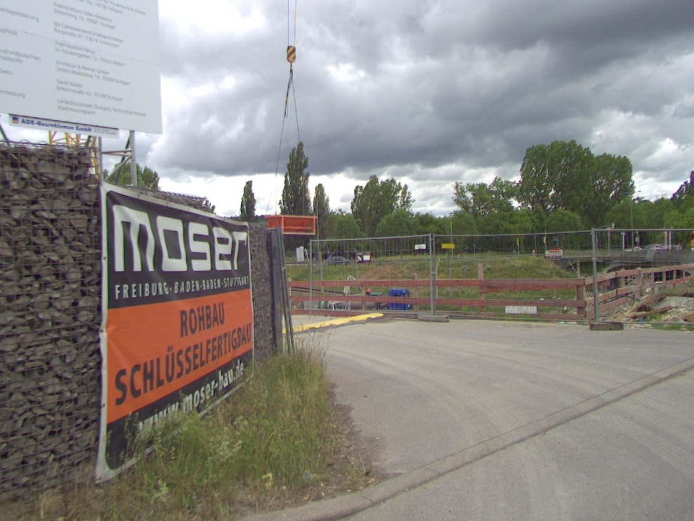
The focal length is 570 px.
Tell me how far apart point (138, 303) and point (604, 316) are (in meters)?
12.6

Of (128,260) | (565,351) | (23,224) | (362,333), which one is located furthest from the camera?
(362,333)

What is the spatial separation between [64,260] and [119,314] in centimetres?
47

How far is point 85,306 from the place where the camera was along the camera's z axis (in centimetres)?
328

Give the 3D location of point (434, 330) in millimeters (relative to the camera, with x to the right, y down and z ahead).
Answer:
(1705, 1351, 11749)

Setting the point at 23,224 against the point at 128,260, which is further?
the point at 128,260

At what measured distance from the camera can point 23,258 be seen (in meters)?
2.99

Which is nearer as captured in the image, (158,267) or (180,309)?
(158,267)

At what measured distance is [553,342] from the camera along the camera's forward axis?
1020 cm

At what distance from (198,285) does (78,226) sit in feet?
4.78

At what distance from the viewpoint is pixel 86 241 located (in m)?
3.27

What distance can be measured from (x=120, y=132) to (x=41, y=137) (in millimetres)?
5197

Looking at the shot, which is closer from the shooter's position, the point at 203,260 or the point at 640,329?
the point at 203,260

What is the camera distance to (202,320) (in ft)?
15.5

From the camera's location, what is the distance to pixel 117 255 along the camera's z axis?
3406 mm

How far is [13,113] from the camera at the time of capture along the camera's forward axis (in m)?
6.58

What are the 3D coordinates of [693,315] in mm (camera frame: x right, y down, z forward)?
(7202, 1097, 12862)

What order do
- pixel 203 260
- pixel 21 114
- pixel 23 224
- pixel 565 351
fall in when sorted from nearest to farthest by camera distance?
pixel 23 224
pixel 203 260
pixel 21 114
pixel 565 351

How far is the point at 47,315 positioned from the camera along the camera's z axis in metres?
3.08

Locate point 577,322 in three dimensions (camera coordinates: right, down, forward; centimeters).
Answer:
(488, 126, 1288)

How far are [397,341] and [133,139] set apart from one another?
5576 millimetres

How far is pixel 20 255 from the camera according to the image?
3.03m

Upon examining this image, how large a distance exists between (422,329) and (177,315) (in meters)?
8.25
